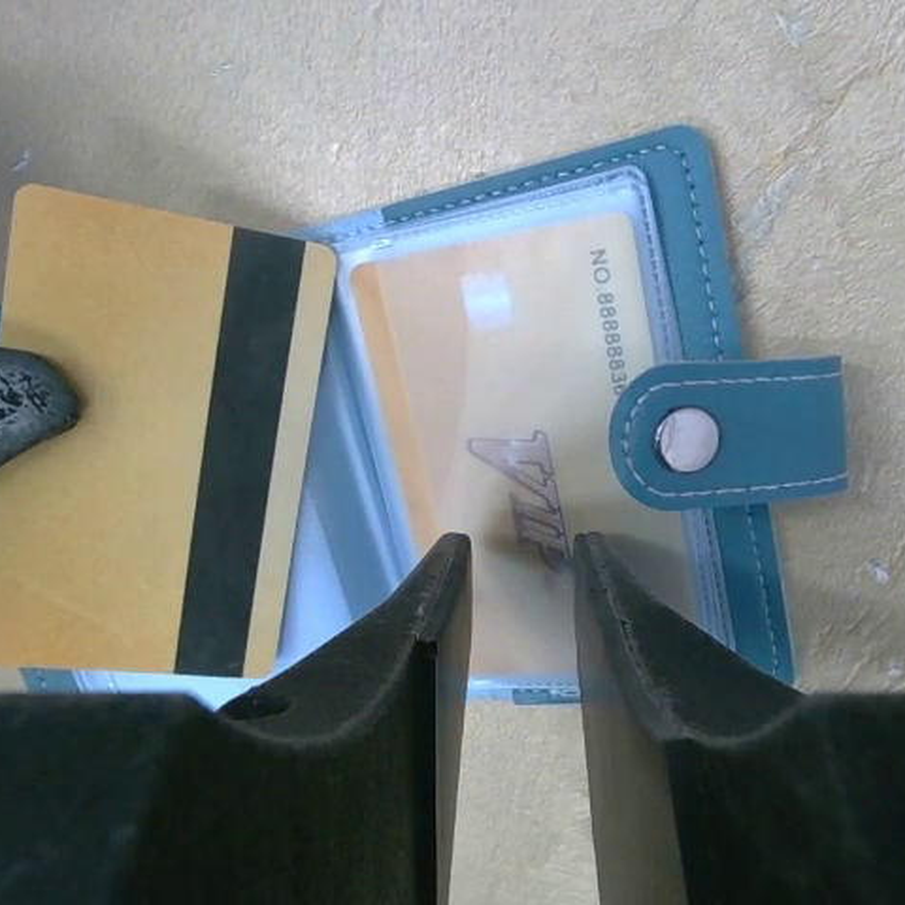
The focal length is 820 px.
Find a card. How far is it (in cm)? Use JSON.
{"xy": [172, 306], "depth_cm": 14.3}
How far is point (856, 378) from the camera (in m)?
0.134
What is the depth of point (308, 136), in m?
0.150
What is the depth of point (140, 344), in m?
0.143
